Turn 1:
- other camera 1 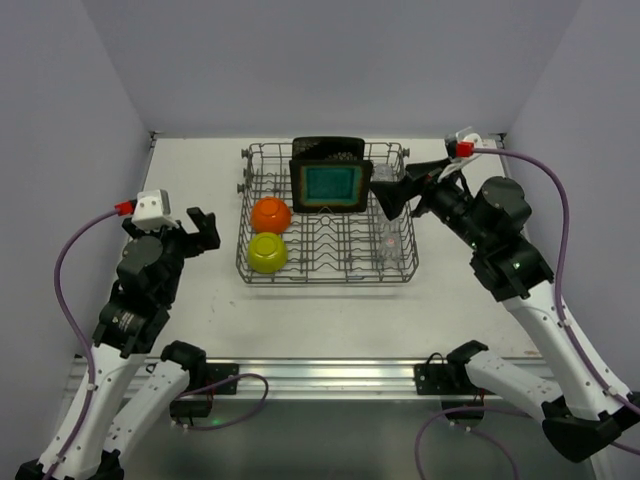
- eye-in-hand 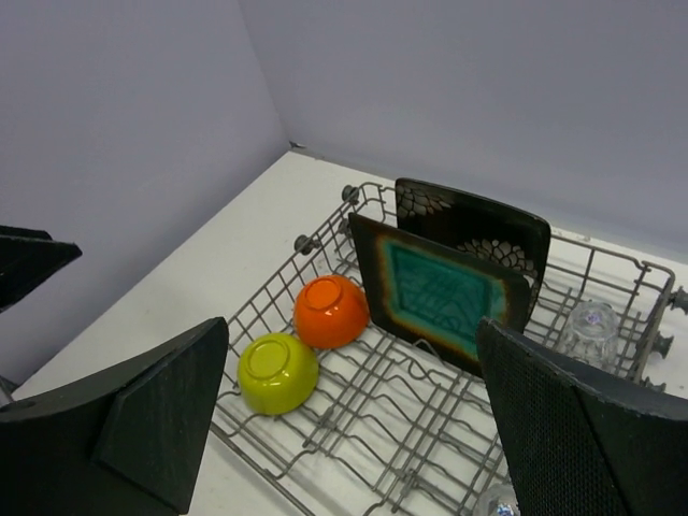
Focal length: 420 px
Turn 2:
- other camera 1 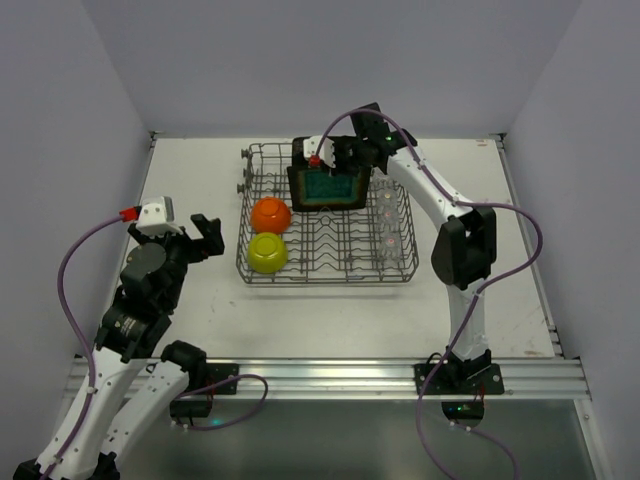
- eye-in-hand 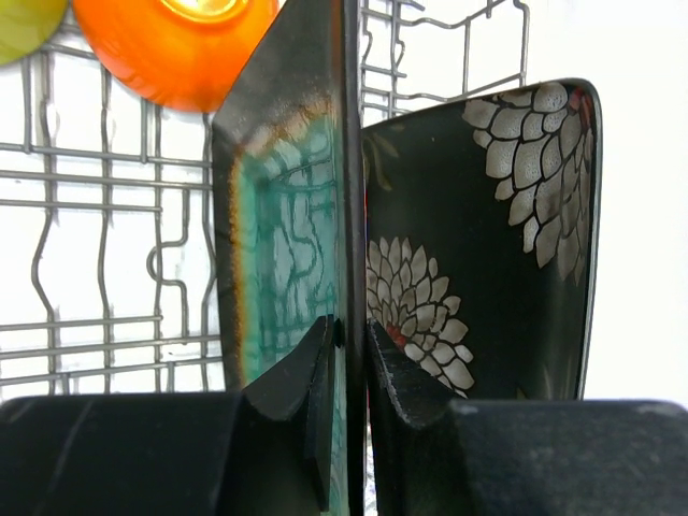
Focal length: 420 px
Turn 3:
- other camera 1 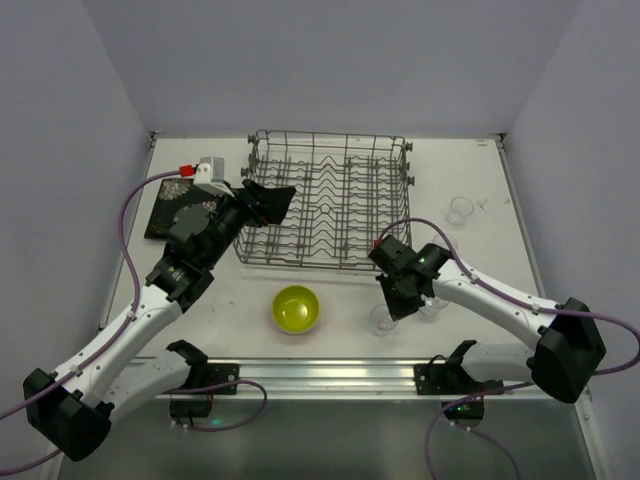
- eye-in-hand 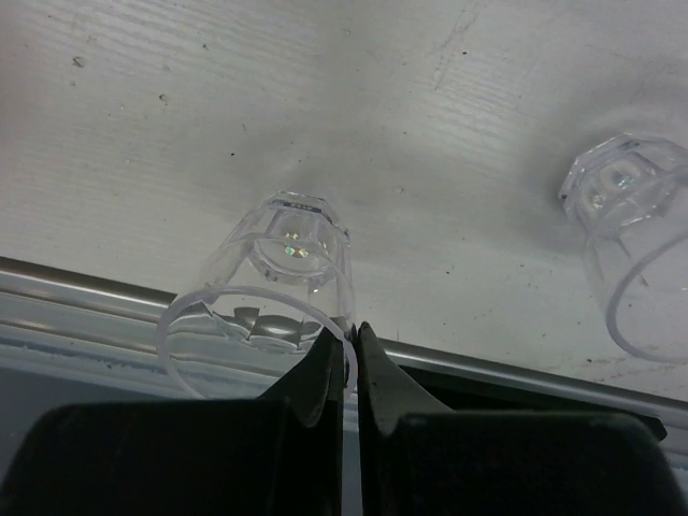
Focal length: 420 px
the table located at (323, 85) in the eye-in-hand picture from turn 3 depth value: 161 mm.
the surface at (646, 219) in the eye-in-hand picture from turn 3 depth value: 190 mm.
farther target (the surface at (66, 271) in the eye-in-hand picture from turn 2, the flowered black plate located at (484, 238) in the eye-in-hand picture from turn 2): The surface at (66, 271) in the eye-in-hand picture from turn 2.
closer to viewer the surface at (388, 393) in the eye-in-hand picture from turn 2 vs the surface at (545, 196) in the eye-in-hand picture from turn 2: The surface at (388, 393) in the eye-in-hand picture from turn 2.
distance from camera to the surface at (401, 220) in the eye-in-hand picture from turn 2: 260 mm.
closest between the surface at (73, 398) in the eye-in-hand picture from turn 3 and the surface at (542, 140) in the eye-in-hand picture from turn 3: The surface at (542, 140) in the eye-in-hand picture from turn 3.
